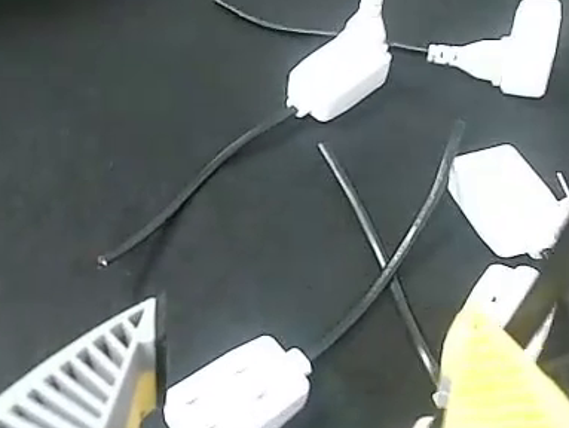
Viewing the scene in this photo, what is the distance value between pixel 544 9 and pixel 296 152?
139 millimetres

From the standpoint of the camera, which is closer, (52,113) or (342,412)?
(342,412)

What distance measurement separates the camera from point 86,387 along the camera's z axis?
3.94 inches

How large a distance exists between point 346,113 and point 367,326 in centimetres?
11.0

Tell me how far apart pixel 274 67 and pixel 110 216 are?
117 mm

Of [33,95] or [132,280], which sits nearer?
[132,280]

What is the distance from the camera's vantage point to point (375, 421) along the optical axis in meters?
0.252

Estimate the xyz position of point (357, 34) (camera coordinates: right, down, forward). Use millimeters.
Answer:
(35, -87, 330)

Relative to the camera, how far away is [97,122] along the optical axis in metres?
0.320

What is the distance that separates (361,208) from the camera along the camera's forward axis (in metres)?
0.299

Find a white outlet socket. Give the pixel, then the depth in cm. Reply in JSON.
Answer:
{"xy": [233, 404], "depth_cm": 23.2}

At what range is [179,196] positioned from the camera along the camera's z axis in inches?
11.64

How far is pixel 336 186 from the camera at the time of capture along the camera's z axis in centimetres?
30.7

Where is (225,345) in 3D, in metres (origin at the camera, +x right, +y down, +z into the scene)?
(-0.023, 0.052, 0.263)

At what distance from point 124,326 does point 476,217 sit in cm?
21.7

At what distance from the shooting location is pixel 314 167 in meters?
0.312

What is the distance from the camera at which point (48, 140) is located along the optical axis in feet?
1.026

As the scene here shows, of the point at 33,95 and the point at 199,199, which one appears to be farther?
the point at 33,95
